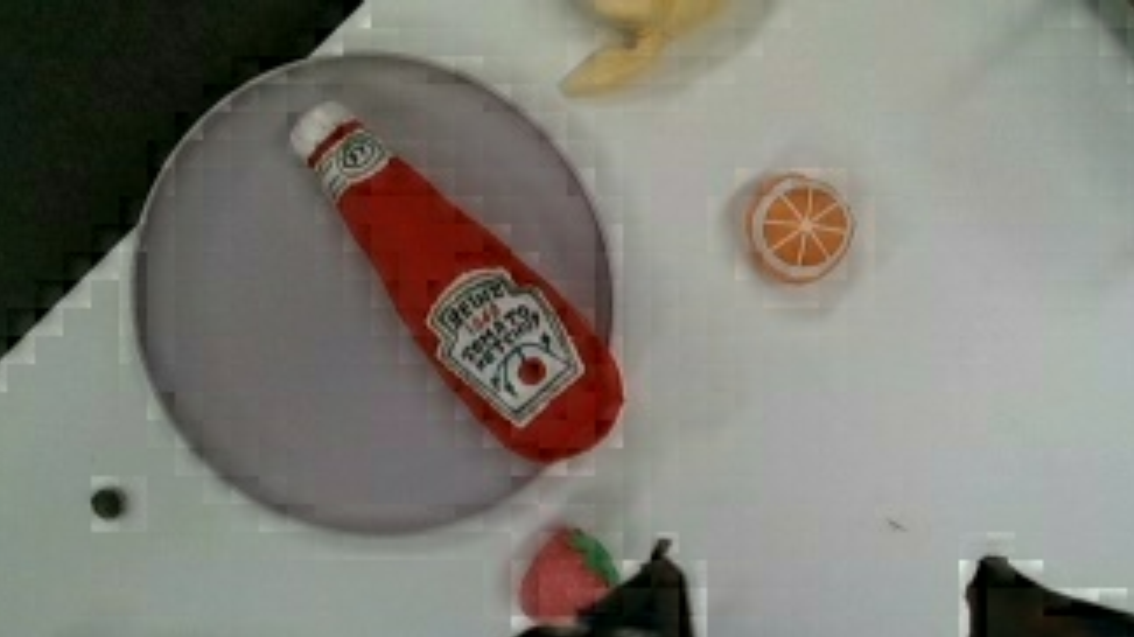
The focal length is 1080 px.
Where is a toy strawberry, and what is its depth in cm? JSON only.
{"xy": [565, 575], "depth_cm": 54.1}
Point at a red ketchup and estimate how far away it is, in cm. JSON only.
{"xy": [463, 323], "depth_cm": 49.5}
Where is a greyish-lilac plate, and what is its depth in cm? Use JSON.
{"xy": [243, 383], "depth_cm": 53.2}
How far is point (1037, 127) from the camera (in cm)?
57.3
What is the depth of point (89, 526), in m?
0.545
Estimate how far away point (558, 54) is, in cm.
54.5
